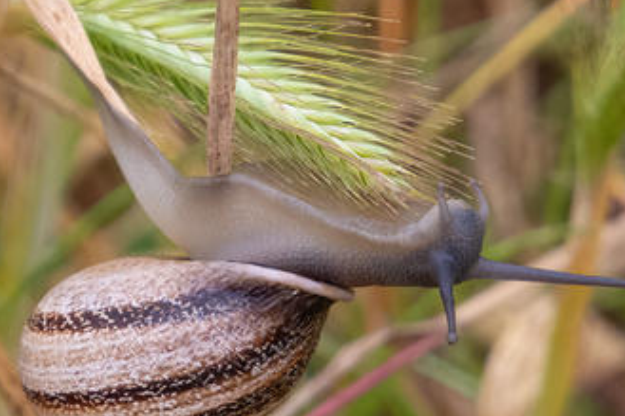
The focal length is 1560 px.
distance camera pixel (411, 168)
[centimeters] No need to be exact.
12 centimeters
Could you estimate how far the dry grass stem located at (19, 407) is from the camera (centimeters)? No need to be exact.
13 centimeters
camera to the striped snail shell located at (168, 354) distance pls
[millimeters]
118 millimeters
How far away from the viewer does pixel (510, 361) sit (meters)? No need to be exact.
0.17 meters
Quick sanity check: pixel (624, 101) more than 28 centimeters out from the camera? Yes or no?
no
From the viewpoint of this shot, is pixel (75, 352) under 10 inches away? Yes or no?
yes
